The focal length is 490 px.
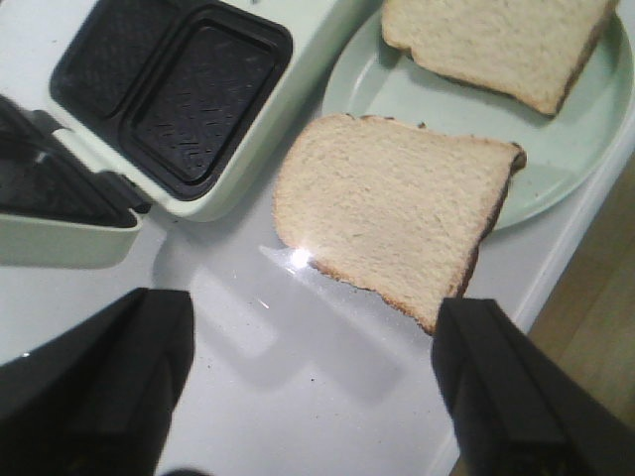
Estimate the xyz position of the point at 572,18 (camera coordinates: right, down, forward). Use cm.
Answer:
(14.5, -11.3, 28.0)

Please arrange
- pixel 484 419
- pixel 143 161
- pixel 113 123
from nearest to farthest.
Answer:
pixel 484 419 → pixel 143 161 → pixel 113 123

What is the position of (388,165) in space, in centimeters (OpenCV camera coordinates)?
(4.2, -3.0, 29.0)

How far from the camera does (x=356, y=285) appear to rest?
0.28m

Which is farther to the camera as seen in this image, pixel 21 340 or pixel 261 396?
pixel 21 340

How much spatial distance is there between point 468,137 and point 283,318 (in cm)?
17.2

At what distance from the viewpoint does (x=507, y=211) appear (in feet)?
0.92

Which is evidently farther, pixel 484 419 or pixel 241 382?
pixel 241 382

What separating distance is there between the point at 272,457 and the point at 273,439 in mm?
11

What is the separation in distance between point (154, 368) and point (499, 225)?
0.23m

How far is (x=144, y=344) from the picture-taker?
91 millimetres

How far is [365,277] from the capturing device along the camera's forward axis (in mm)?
278

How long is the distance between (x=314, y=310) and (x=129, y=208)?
13.9cm

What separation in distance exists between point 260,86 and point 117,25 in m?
0.19

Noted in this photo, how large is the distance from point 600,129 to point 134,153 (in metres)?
0.31

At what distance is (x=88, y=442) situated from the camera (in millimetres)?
71

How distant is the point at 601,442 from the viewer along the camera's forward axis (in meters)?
0.07

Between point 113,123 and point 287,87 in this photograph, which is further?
point 113,123

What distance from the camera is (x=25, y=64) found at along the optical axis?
0.60m

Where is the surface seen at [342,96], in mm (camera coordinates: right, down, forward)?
(17, -84, 343)

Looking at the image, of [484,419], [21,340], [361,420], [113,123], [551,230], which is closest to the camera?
[484,419]

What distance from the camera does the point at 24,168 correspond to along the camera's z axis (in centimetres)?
30.5

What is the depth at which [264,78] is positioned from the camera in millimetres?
327
